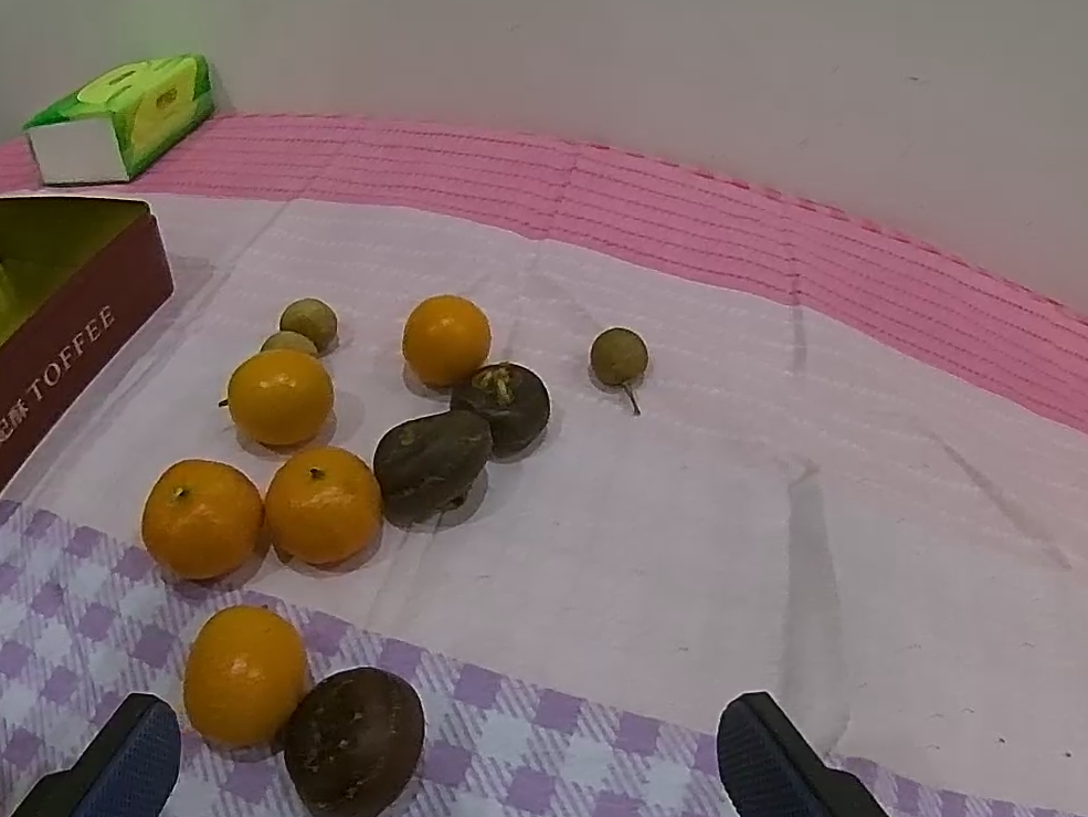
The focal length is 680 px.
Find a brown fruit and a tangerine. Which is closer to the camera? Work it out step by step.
Brown fruit: at (352, 742), depth ≈ 16.1 cm
Tangerine: at (321, 502), depth ≈ 20.8 cm
Depths: 16.1 < 20.8
Closer: brown fruit
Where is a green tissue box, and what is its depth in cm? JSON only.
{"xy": [101, 133], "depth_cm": 38.4}
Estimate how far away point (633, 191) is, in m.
0.39
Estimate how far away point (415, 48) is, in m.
0.41
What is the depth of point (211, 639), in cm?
17.8
